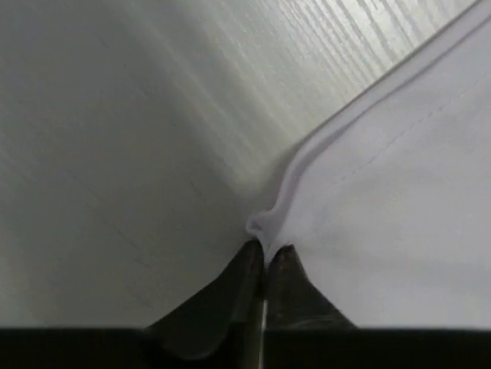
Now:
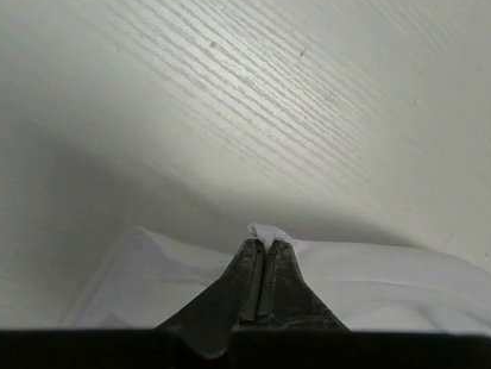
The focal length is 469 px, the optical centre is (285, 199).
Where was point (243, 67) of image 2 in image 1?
out of view
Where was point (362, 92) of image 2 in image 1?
out of view
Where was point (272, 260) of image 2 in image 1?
on the gripper
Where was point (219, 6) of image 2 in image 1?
out of view
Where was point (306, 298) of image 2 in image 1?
on the gripper
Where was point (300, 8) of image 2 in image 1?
out of view
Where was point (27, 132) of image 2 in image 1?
out of view
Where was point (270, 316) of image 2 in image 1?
on the gripper
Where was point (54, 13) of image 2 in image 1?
out of view
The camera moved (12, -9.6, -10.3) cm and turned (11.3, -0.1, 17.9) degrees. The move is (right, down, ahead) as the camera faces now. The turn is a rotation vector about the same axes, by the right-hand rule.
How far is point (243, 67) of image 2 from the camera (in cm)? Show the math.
In image 1: out of view, so can't triangulate
Depth by eye ~ 22.6 cm
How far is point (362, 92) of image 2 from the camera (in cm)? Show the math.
In image 1: out of view, so can't triangulate
Depth by eye ~ 24.6 cm
